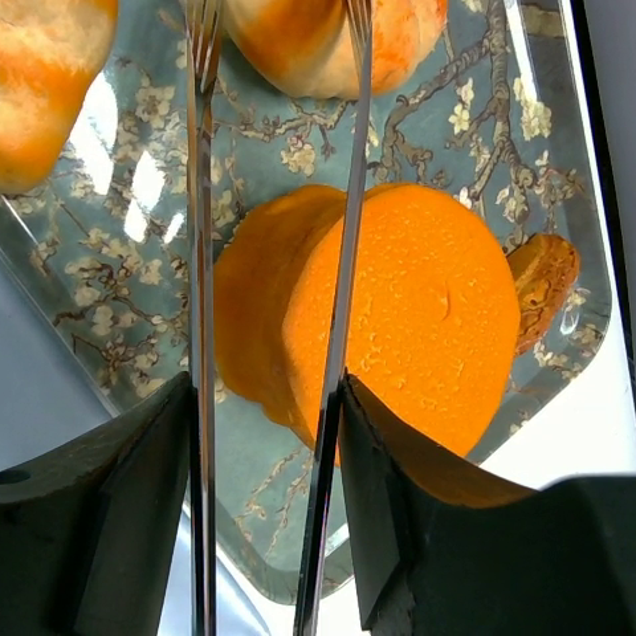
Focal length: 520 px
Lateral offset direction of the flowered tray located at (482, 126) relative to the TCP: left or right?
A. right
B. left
A
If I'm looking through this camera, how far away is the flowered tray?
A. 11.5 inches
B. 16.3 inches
A
